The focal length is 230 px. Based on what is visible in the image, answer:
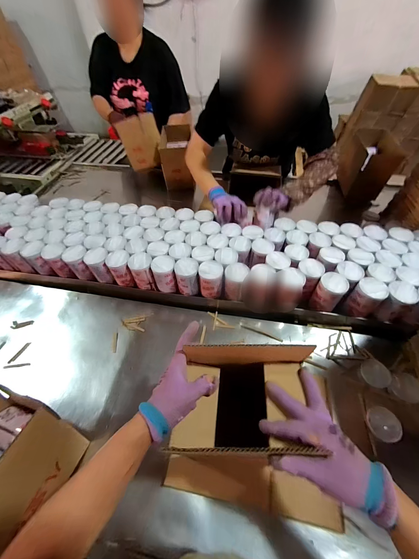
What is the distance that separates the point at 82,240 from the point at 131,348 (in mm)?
348

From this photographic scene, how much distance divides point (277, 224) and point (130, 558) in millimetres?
786

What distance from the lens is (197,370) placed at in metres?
0.373

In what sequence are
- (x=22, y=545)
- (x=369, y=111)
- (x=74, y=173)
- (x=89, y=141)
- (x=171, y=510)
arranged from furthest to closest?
(x=369, y=111), (x=89, y=141), (x=74, y=173), (x=171, y=510), (x=22, y=545)

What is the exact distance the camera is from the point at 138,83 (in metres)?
1.071

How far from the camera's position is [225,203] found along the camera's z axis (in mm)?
715

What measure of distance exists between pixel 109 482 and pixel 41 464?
7.36 inches

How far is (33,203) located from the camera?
79.7 centimetres

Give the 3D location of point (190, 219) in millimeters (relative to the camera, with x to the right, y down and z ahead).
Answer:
(-61, -190, 733)

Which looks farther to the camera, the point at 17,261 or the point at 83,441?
the point at 17,261

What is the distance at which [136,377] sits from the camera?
0.572 m

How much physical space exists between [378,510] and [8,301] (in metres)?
0.933

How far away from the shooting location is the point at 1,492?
31.4 cm

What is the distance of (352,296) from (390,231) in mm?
271

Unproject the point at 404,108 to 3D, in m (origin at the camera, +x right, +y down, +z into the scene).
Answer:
(1.409, -1.236, 1.669)

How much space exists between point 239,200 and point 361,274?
391 mm

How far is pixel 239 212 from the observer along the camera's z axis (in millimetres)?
712

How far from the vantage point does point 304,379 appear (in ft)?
1.155

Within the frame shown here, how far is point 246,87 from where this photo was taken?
0.724 metres

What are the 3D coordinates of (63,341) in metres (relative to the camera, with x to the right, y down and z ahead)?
(-0.413, 0.175, 0.653)

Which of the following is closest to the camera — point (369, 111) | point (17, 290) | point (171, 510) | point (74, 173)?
point (171, 510)

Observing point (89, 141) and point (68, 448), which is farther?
point (89, 141)
